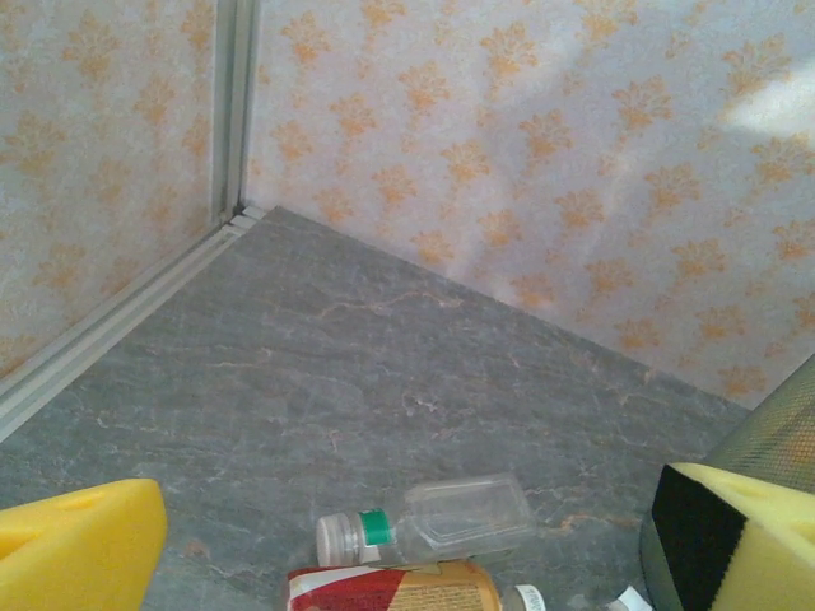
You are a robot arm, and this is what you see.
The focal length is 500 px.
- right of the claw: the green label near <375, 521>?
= no
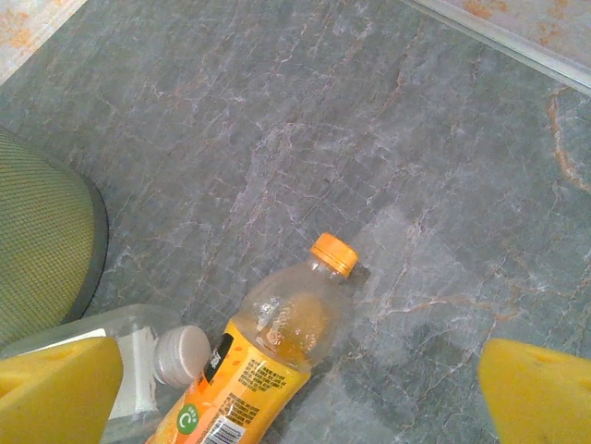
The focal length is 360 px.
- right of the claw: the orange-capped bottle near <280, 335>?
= no
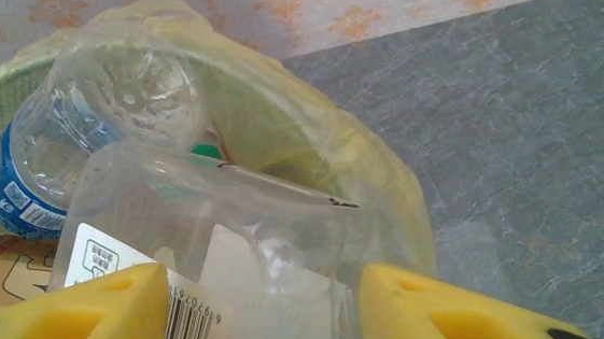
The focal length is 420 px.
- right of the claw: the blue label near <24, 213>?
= no
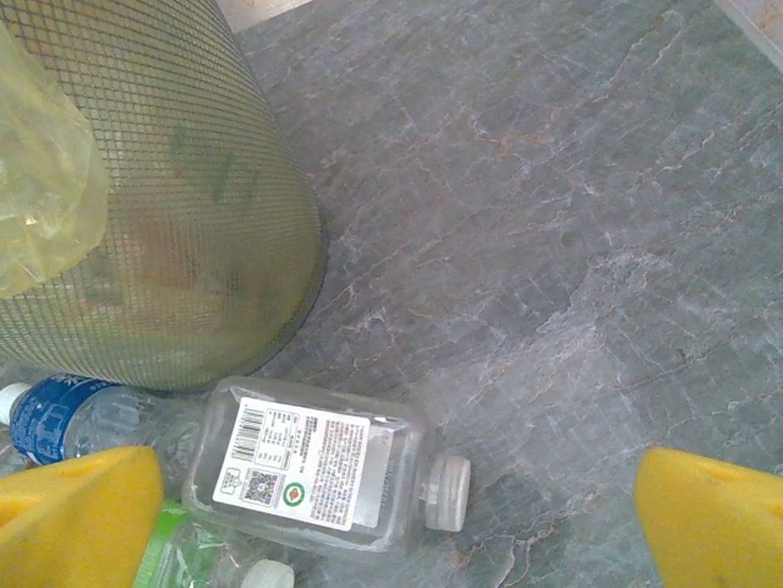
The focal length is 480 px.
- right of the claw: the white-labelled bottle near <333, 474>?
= no
